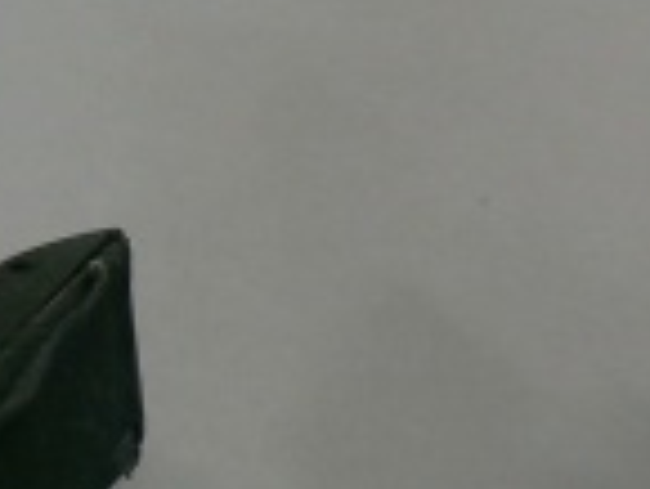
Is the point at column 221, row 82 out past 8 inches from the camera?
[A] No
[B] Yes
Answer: A
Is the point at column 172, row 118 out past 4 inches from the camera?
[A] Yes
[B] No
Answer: A
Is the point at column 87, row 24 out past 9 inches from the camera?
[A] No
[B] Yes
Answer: A
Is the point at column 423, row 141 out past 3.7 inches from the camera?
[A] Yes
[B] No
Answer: A
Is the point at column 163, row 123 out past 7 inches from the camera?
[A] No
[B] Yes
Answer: A
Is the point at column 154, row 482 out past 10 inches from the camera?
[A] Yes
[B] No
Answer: B
